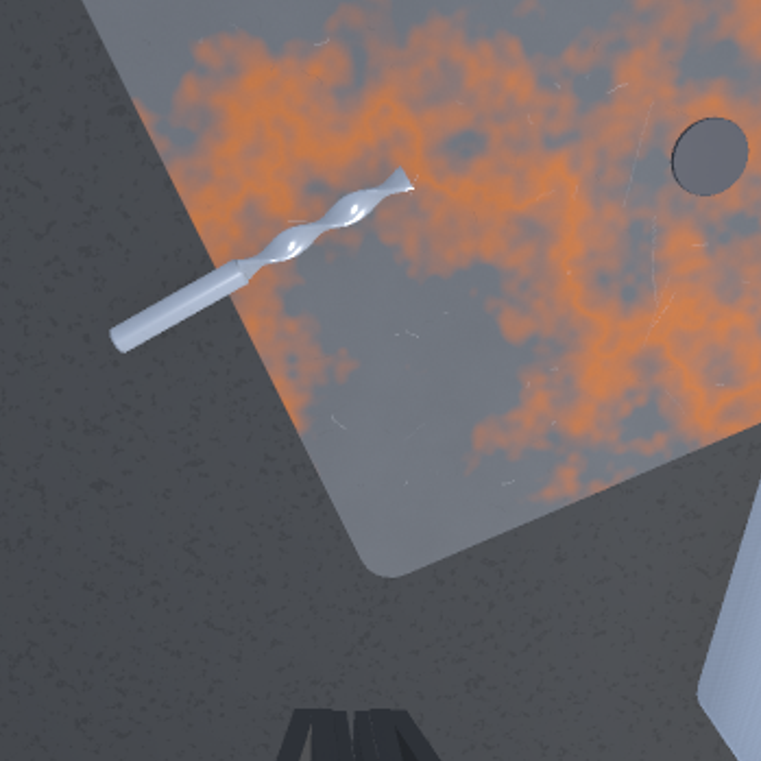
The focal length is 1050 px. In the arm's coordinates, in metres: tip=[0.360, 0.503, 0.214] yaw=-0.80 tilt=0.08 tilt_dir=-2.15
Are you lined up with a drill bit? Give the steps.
Drill bit: at (247, 267)
Where the gripper would land: (272, 252)
Error right in the image: about -0.007 m
Error up in the image: about -0.004 m
Image right, in the arm's axes = (cos(yaw), sin(yaw)) = (cos(-0.80), sin(-0.80)) = (0.697, -0.717)
Image up, in the arm's axes = (-sin(yaw), cos(yaw)) = (0.717, 0.697)
Move = error right * image right + error up * image up = -0.007 * (0.697, -0.717) + (-0.004) * (0.717, 0.697) = (-0.008, 0.002) m
Target = tip + move = (0.360, 0.503) + (-0.008, 0.002) = (0.352, 0.505) m
Distance to move = sqrt((-0.008)^2 + 0.002^2) = 0.008 m
Lined up (within 0.02 m)? 0.008 < 0.02, so yes
